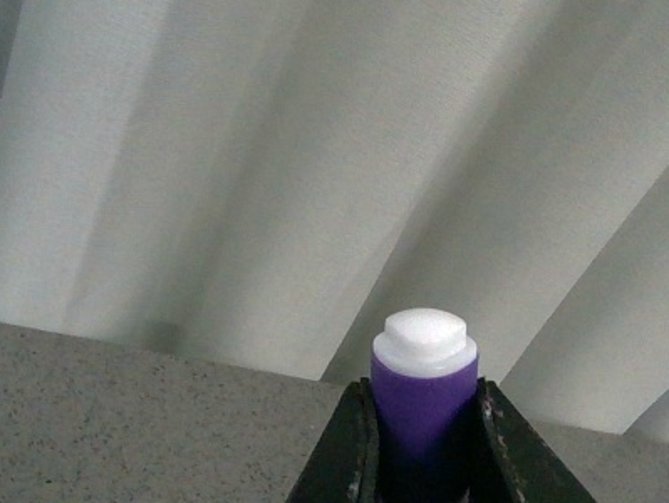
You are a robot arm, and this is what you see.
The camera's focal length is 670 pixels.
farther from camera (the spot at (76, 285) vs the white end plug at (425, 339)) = spot at (76, 285)
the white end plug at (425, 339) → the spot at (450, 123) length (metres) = 0.298
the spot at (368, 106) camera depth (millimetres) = 364
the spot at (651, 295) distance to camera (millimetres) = 493
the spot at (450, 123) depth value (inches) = 14.6
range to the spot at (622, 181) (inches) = 16.4
